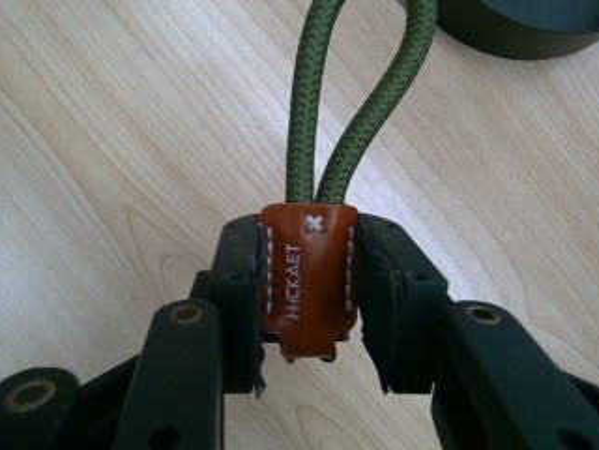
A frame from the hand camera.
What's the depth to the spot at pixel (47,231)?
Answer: 19.1 centimetres
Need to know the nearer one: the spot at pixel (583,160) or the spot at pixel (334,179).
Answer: The spot at pixel (334,179)
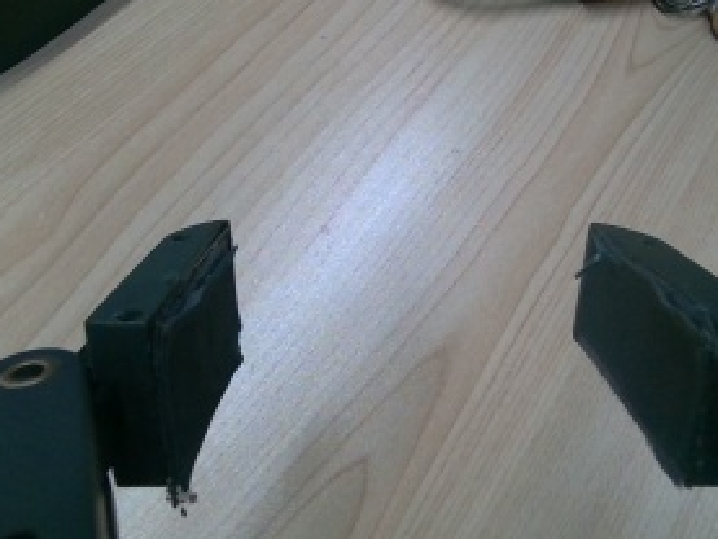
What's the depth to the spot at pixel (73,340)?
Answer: 16.9 centimetres
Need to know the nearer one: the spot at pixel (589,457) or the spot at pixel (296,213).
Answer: The spot at pixel (589,457)
